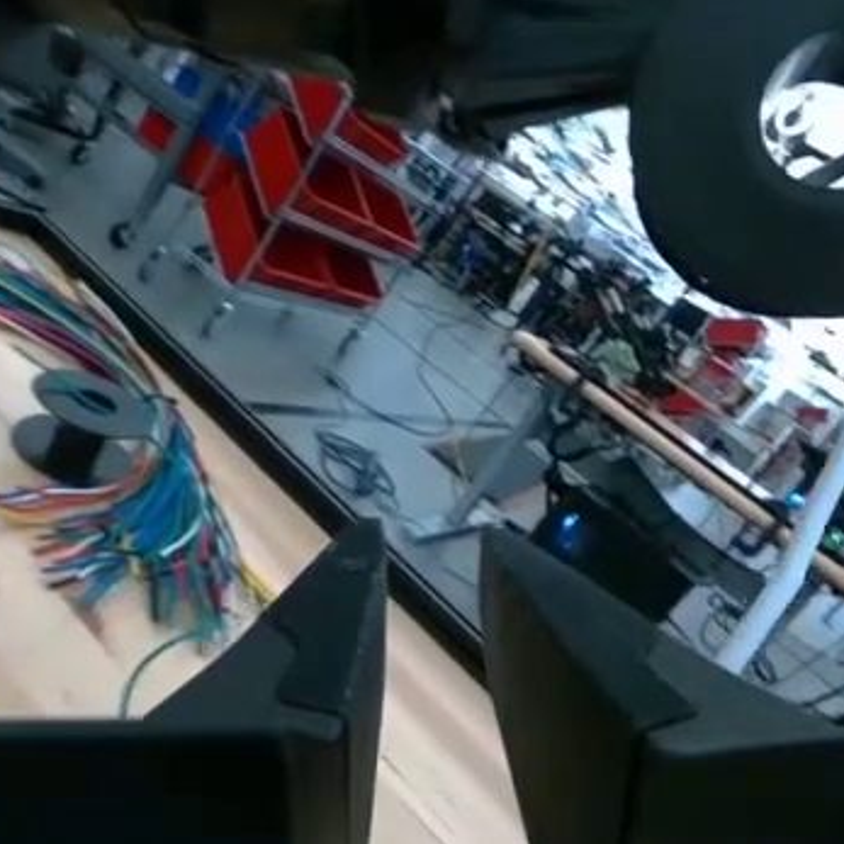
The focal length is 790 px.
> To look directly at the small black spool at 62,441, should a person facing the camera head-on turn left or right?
right
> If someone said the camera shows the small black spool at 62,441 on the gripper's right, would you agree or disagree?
disagree
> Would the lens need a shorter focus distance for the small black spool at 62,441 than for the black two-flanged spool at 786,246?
no
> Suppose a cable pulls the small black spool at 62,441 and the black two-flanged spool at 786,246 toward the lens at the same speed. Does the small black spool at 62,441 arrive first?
no
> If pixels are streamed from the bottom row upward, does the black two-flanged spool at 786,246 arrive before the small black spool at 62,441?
no
